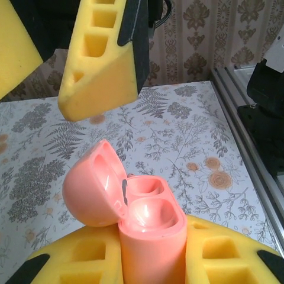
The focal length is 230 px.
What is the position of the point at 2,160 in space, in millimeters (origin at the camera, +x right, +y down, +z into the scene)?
(-310, 41, 515)

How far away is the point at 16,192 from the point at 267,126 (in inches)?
19.35

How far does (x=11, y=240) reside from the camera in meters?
0.371

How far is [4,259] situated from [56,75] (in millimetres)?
524

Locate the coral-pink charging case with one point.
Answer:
(149, 236)

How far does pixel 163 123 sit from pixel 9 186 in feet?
1.133

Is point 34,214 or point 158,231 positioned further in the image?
point 34,214

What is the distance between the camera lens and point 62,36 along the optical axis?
0.157 meters

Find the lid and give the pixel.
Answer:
[90, 186]

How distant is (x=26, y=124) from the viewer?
0.607m

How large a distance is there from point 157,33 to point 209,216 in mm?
493

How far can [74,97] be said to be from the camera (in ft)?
0.307

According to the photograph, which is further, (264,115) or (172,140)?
(172,140)

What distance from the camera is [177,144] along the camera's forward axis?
478mm

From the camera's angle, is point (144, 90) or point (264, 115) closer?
point (264, 115)

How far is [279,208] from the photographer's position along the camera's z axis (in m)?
0.353

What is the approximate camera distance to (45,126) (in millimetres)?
589

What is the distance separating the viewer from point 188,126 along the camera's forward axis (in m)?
0.517

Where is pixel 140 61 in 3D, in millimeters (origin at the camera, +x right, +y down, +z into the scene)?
(-1, -38, 109)
